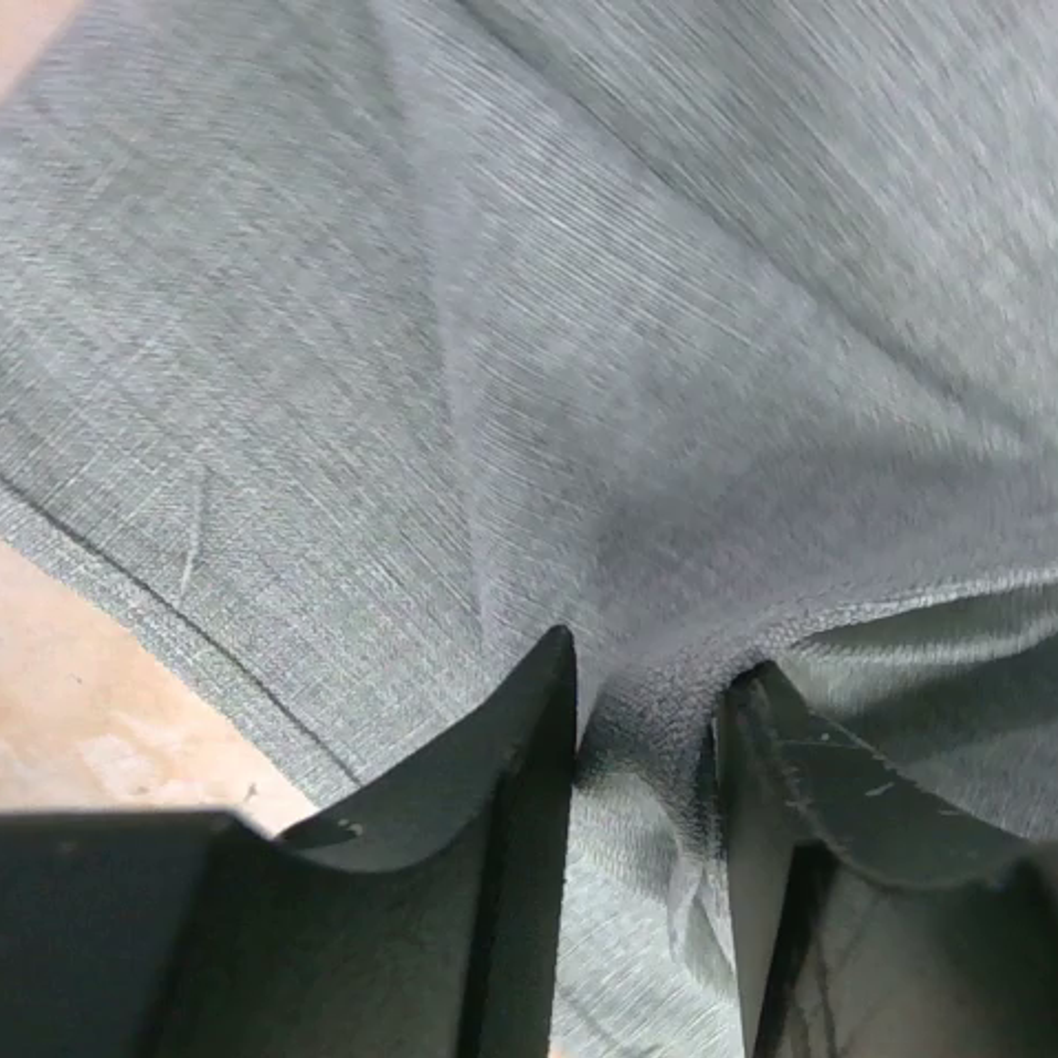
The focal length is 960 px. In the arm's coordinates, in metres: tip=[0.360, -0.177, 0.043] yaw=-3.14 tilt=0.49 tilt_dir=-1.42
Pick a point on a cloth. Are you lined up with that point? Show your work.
Cloth: at (946, 352)
Where the gripper would land: (656, 599)
Offset right in the image ≈ 0.045 m
Offset up in the image ≈ 0.044 m
Image right, in the arm's axes = (cos(yaw), sin(yaw)) = (cos(-3.14), sin(-3.14)) = (-1.000, -0.002)
Image up, in the arm's axes = (-sin(yaw), cos(yaw)) = (0.002, -1.000)
Move = offset right × image right + offset up × image up = 0.045 × (-1.000, -0.002) + 0.044 × (0.002, -1.000) = (-0.045, -0.044) m
Target = tip + move = (0.360, -0.177) + (-0.045, -0.044) = (0.315, -0.221) m
Length of the move = √((-0.045)² + (-0.044)²) = 0.063 m
Lined up (within 0.02 m)? 0.063 ≥ 0.02, so no
